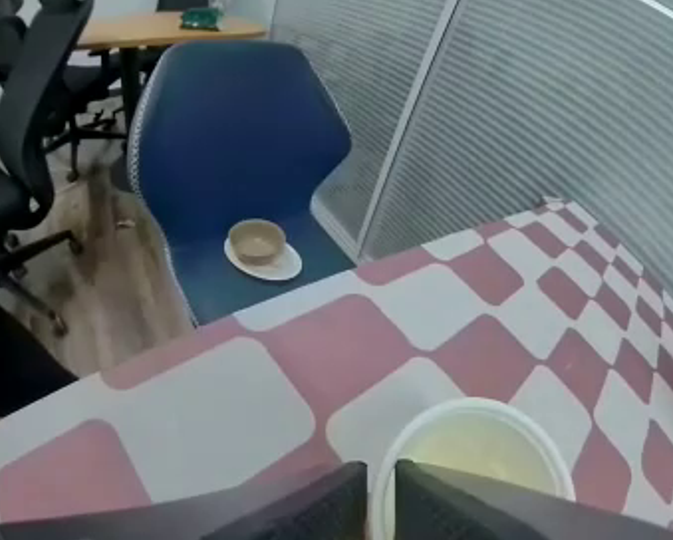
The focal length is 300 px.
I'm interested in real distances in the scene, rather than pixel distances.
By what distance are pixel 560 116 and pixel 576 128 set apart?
51 millimetres

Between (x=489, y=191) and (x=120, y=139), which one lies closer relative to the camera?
(x=489, y=191)

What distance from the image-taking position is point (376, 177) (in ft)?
3.929

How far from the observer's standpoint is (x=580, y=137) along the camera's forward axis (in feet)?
1.898

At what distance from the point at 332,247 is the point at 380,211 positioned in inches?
20.46

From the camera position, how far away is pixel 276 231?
72.1 centimetres

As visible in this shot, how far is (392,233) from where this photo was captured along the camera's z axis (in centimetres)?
121.6

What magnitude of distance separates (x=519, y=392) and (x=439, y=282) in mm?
119

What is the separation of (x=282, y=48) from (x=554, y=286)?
67.8 centimetres

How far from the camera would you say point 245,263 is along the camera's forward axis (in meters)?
0.675

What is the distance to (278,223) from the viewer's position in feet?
2.649

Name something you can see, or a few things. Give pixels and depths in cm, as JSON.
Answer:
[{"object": "pink-and-white checked cloth", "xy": [316, 358], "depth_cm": 19.0}]

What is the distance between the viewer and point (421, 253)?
29.1 centimetres

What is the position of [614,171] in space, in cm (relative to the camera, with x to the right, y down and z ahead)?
(63.4, -25.7, 53.2)

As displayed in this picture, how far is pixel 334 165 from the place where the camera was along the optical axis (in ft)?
2.572

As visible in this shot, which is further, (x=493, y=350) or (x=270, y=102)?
(x=270, y=102)

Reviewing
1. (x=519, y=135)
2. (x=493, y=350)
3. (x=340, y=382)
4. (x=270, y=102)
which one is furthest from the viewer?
(x=519, y=135)

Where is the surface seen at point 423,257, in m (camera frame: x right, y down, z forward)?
(0.084, -0.014, 0.288)
